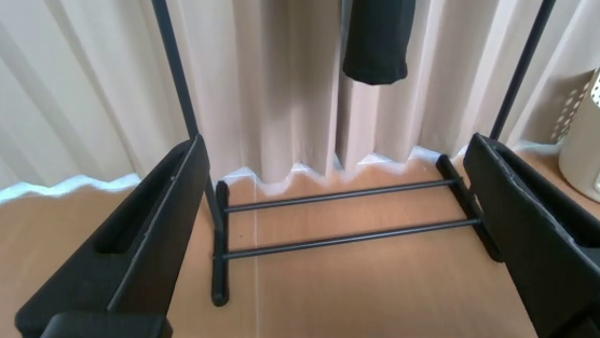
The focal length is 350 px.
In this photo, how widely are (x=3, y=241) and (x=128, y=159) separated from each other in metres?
0.426

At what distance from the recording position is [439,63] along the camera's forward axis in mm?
1034

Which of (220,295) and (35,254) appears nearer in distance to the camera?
(220,295)

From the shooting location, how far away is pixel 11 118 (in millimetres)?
1008

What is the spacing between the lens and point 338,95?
1.010 m

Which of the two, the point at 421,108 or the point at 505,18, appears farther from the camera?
the point at 421,108

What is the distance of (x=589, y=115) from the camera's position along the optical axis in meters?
0.991

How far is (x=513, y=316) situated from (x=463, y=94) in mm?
627

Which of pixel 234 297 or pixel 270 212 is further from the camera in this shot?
pixel 270 212

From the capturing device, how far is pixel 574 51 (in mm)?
1024

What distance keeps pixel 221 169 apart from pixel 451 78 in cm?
78.2

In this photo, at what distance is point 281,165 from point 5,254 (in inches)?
33.28

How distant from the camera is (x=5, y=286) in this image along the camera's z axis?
978 millimetres

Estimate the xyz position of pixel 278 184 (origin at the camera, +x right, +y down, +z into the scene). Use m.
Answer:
(-0.069, 0.051, 1.205)

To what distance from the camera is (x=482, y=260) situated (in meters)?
0.952

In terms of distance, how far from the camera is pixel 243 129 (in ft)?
3.561

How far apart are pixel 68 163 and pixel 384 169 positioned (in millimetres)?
1056

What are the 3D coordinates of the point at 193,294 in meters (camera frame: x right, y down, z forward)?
(-0.272, 0.323, 0.921)

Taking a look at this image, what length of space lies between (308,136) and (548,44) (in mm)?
746

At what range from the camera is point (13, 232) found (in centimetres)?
111.5

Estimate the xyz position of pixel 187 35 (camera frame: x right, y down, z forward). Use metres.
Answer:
(-0.271, -0.323, 0.852)
